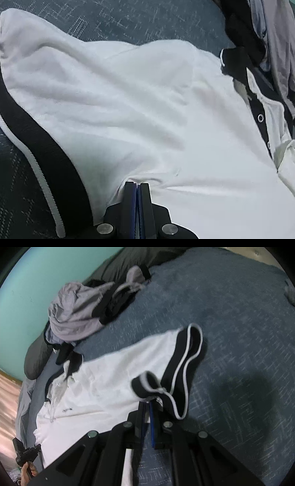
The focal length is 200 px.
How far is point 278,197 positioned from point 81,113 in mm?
300

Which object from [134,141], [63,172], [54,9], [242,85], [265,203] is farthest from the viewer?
[242,85]

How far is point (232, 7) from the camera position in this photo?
408 mm

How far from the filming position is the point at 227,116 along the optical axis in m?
0.192

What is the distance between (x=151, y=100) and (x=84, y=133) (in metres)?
0.054

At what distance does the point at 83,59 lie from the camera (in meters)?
0.110

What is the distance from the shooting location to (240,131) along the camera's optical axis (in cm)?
20.2

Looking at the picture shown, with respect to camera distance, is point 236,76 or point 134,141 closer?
point 134,141

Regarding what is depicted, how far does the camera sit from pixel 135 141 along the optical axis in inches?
4.70

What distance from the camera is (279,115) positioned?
0.356m

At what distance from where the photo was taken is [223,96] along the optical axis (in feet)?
0.622

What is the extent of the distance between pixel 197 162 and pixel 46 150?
11.0cm

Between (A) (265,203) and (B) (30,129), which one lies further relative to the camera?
(A) (265,203)

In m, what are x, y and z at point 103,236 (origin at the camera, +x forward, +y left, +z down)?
(0.065, 0.016, 0.043)

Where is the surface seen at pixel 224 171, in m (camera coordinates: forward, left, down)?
(0.171, -0.071, 0.047)

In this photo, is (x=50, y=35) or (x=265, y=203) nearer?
(x=50, y=35)

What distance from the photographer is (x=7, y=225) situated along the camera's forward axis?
74 millimetres

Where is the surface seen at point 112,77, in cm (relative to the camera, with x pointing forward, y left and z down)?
(12.1, 2.1, -2.6)

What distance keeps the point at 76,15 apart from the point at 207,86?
0.134m

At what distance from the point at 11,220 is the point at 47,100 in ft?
0.220

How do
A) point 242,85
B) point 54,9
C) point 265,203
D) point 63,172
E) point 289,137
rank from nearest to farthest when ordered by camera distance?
1. point 63,172
2. point 54,9
3. point 265,203
4. point 242,85
5. point 289,137

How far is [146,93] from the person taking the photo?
13.6cm

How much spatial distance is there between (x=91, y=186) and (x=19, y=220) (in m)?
0.044
